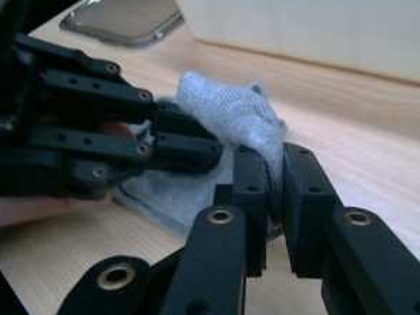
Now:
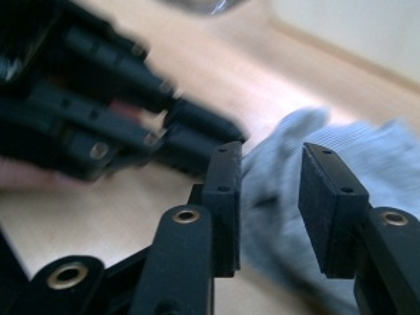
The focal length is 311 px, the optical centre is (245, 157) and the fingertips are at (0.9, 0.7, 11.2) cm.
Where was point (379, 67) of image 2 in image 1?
[275, 54]
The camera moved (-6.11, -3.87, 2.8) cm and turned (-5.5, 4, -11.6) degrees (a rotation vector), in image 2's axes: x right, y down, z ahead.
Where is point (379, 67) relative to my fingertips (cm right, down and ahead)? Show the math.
Same point in image 1: (275, 54)
Lens distortion: small
Corrected for the turn = (275, 54) rotated by (5.5, -4, 11.6) degrees = (278, 27)
Parallax in x = 278 - 379 = -101 px
Pixels from centre = 278 - 245 = 33 px
Depth = (focal length · move right - pixels from centre · move ahead) / parallax = (311 · (-6.11) - 33 · 2.8) / (-101) = (-1900.21 - 92.4) / (-101) = -1992.61 / (-101) = 19.7 cm
Right of the camera = (x - centre x) · depth / focal length = (379 - 245) · 19.7 / 311 = 8.5 cm
Down from the camera = (y - centre y) · depth / focal length = (67 - 157) · 19.7 / 311 = -5.7 cm
From the fingertips = (right, down, depth) - fingertips = (8.5, -5.7, 19.7) - (0.9, 0.7, 11.2) = (7.6, -6.4, 8.5) cm
Between the fingers? no
